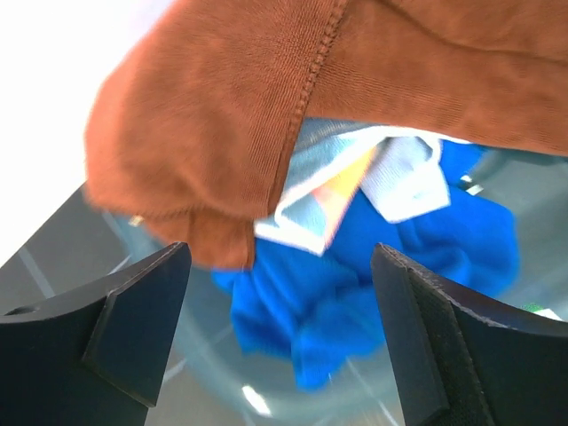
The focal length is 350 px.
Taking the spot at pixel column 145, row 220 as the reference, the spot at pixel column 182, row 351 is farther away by 3.8 inches.
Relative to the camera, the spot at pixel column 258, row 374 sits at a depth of 11.5 inches.
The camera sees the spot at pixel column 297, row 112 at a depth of 6.6 inches.
